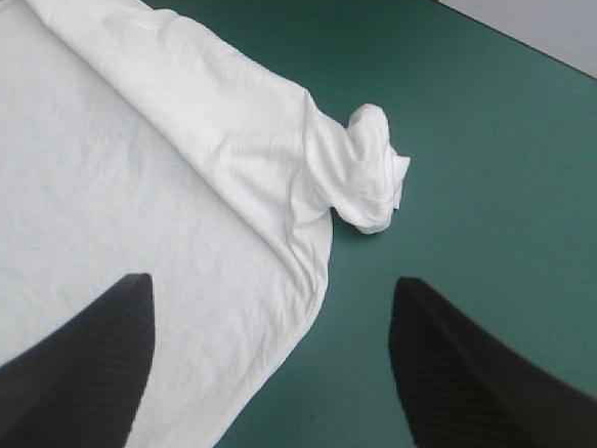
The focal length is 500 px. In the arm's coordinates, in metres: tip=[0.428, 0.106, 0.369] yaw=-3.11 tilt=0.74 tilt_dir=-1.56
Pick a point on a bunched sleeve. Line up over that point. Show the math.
Bunched sleeve: pixel (371, 176)
Going straight down, the gripper lands at: (258, 358)
Error right in the picture ≈ 0.087 m
Error up in the picture ≈ 0.138 m
Picture right, in the arm's axes = (cos(yaw), sin(yaw)) = (cos(-3.11), sin(-3.11)) = (-1.000, -0.032)
Picture up, in the arm's axes = (-sin(yaw), cos(yaw)) = (0.032, -1.000)
Move = error right · picture right + error up · picture up = 0.087 · (-1.000, -0.032) + 0.138 · (0.032, -1.000) = (-0.083, -0.141) m
Target = tip + move = (0.428, 0.106) + (-0.083, -0.141) = (0.345, -0.035) m
Length of the move = √((-0.083)² + (-0.141)²) = 0.164 m
Lined up to begin with (within 0.02 m)? 0.164 ≥ 0.02, so no
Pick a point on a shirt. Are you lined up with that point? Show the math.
Shirt: pixel (96, 140)
Going straight down, the gripper lands at: (258, 358)
Error right in the picture ≈ -0.146 m
Error up in the picture ≈ 0.179 m
Picture right, in the arm's axes = (cos(yaw), sin(yaw)) = (cos(-3.11), sin(-3.11)) = (-1.000, -0.032)
Picture up, in the arm's axes = (-sin(yaw), cos(yaw)) = (0.032, -1.000)
Move = error right · picture right + error up · picture up = -0.146 · (-1.000, -0.032) + 0.179 · (0.032, -1.000) = (0.152, -0.174) m
Target = tip + move = (0.428, 0.106) + (0.152, -0.174) = (0.580, -0.068) m
Length of the move = √(0.152² + (-0.174)²) = 0.231 m
Lined up (within 0.02 m)? 0.231 ≥ 0.02, so no
